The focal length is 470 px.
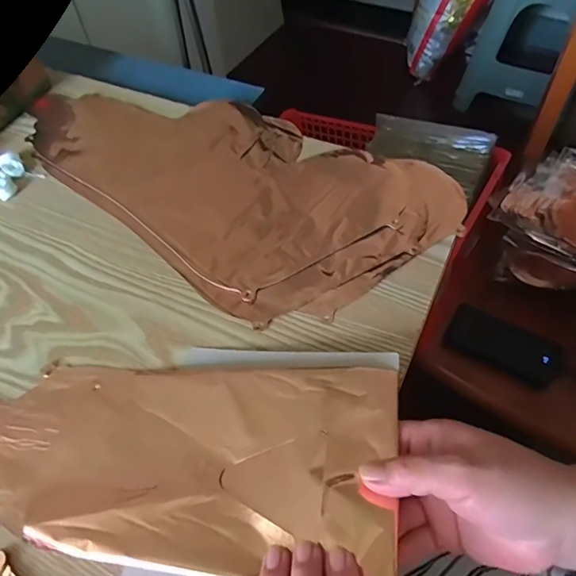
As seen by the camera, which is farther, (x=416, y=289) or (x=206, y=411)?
(x=416, y=289)

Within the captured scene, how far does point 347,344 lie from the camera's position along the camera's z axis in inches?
14.55

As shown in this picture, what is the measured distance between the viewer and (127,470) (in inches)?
12.37

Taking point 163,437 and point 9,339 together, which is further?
point 9,339

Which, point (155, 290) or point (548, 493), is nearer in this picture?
point (548, 493)

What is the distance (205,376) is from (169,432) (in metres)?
0.047

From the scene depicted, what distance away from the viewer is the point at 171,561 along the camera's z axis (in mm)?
273

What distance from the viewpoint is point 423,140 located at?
832 millimetres

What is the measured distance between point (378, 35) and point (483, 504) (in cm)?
243.4

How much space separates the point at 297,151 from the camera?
50.4cm

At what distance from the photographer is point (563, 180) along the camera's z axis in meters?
0.778

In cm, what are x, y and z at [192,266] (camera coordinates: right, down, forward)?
(-8.7, -2.0, 42.2)

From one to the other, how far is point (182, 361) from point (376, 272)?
0.593ft

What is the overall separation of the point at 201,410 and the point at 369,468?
0.413 feet

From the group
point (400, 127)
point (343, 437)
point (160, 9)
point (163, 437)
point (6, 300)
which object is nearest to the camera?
point (343, 437)

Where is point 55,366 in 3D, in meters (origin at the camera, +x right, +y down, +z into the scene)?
(-0.187, 0.063, 0.373)

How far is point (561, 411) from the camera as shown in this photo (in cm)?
66.1

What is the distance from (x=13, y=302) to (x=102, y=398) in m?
0.137

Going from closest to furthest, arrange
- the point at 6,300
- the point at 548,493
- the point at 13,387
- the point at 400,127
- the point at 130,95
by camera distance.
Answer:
the point at 548,493 < the point at 13,387 < the point at 6,300 < the point at 130,95 < the point at 400,127

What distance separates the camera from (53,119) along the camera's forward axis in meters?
0.561

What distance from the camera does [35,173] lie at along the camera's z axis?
0.510m

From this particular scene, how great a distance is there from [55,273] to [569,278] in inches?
27.17

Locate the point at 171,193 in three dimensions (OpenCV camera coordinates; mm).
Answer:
(-119, -97, 478)
